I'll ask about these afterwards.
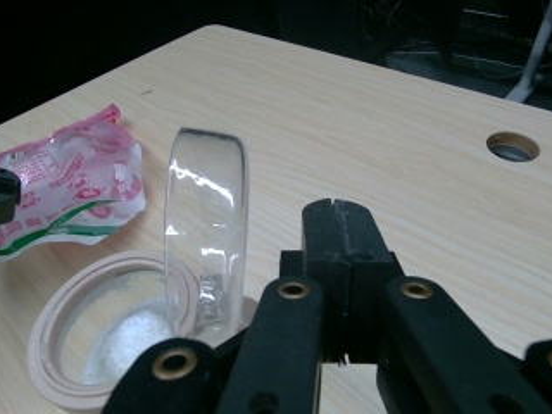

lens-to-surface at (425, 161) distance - 36.4 cm.
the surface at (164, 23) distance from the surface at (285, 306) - 143.1 cm.
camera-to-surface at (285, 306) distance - 6.9 cm.
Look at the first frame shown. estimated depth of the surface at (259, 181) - 37.2 cm.
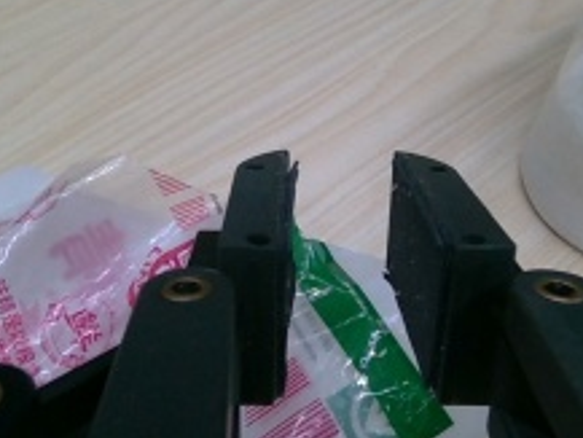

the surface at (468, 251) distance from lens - 7.9 cm.
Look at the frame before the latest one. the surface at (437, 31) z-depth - 160.3 cm.
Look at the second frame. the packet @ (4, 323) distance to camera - 15.5 cm.
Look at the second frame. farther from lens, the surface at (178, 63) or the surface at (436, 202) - The surface at (178, 63).
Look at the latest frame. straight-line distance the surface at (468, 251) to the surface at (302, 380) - 7.0 cm.
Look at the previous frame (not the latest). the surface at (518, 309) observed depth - 24.9 cm.
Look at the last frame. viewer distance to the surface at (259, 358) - 8.2 cm.
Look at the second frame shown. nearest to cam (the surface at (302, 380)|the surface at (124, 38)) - The surface at (302, 380).
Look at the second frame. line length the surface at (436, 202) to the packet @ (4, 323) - 12.1 cm.
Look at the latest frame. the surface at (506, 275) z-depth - 7.9 cm.
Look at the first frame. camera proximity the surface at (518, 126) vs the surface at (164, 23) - The surface at (518, 126).
